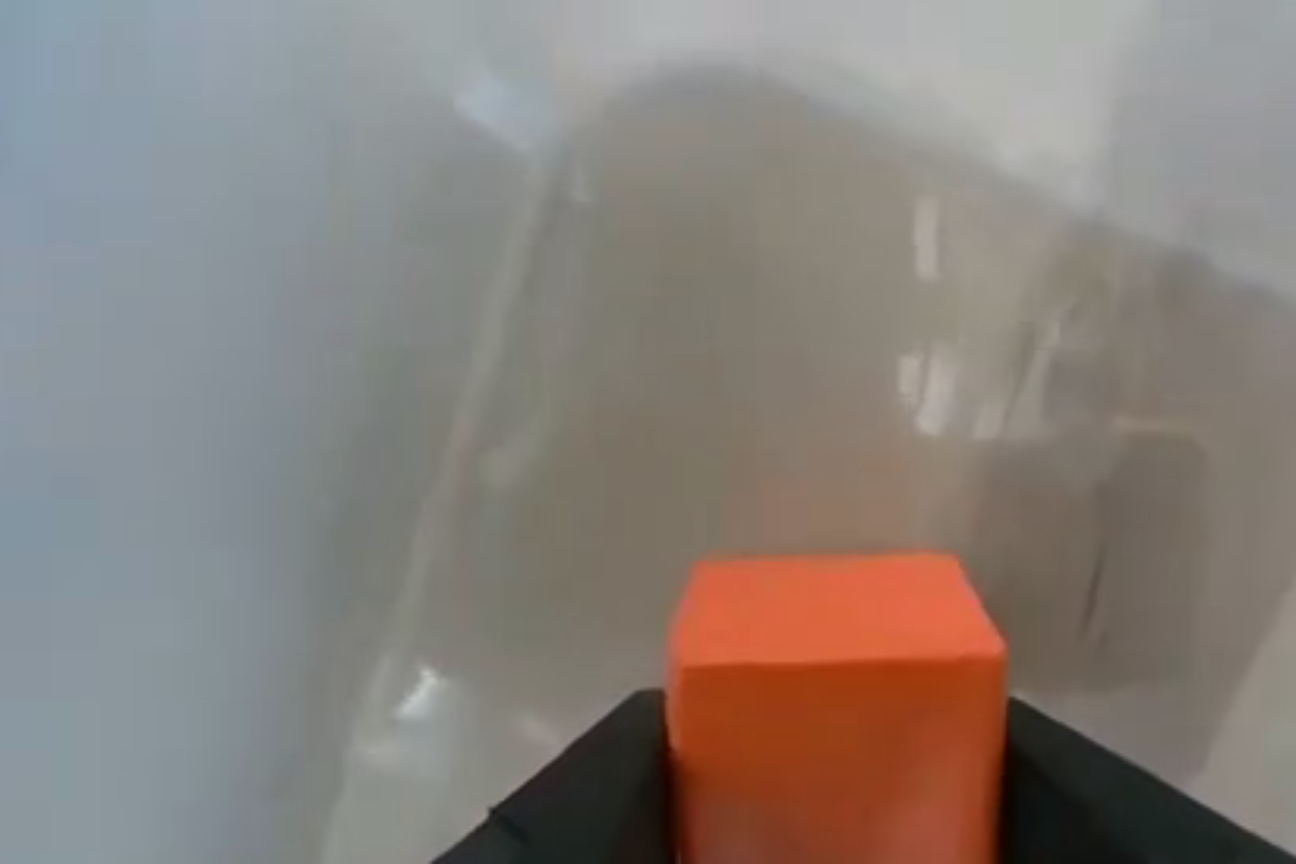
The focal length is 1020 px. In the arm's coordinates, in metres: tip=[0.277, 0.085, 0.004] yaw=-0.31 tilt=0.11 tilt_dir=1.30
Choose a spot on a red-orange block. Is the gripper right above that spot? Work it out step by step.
Red-orange block: pixel (834, 654)
Where the gripper would land: (858, 748)
Error right in the picture ~ -0.005 m
Error up in the picture ~ 0.017 m
Picture right, in the arm's axes = (cos(yaw), sin(yaw)) = (cos(-0.31), sin(-0.31)) = (0.952, -0.305)
Picture up, in the arm's axes = (-sin(yaw), cos(yaw)) = (0.305, 0.952)
Move = error right * picture right + error up * picture up = -0.005 * (0.952, -0.305) + 0.017 * (0.305, 0.952) = (0.000, 0.018) m
New position = tip + move = (0.277, 0.085) + (0.000, 0.018) = (0.277, 0.103) m
Distance to move = sqrt(0.000**2 + 0.018**2) = 0.018 m
Lined up (within 0.02 m)? 0.018 < 0.02, so yes
